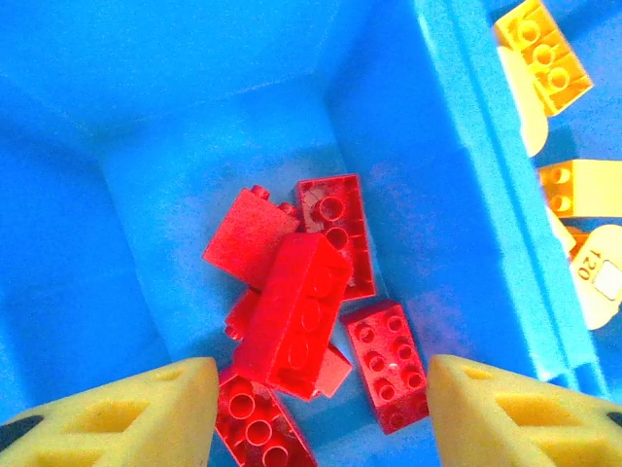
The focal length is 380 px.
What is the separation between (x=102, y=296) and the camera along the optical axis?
0.512 ft

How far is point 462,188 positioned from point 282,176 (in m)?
0.114

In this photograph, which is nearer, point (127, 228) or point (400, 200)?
point (400, 200)

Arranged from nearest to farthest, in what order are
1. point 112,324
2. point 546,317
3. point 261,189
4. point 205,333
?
point 546,317, point 112,324, point 261,189, point 205,333

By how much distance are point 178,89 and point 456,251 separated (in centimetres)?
14.6

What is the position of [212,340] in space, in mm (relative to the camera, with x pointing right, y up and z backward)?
(-56, -57, -205)

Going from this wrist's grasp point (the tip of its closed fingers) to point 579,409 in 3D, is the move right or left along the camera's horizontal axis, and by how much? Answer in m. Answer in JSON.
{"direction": "right", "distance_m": 0.043}

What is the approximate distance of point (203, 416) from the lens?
0.083m

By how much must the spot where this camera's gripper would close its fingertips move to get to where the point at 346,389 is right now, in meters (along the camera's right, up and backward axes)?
(0.016, -0.053, -0.123)

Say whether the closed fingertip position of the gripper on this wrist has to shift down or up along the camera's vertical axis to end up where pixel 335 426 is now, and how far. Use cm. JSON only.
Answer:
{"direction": "down", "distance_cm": 7.3}

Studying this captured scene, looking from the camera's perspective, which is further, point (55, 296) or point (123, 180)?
point (123, 180)

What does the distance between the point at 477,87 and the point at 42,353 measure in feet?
0.492

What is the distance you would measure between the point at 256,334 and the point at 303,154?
106 millimetres

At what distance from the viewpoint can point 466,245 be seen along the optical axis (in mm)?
129

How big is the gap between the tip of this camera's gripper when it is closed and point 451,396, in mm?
31

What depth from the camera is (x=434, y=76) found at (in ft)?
0.375

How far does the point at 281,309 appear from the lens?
15.5 cm

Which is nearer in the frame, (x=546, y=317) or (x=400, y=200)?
(x=546, y=317)

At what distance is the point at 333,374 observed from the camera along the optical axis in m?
0.185

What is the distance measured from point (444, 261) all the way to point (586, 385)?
0.059 metres

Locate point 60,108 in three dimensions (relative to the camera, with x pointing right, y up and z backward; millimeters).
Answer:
(-109, 54, -161)

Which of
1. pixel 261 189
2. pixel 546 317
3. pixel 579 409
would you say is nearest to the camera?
pixel 579 409

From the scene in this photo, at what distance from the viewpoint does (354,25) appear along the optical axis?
0.493 ft

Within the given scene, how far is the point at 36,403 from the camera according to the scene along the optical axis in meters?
0.098

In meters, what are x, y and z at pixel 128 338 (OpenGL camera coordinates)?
(-0.082, -0.045, -0.166)

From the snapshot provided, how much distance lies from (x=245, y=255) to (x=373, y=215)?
7.0 centimetres

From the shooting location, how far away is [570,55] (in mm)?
220
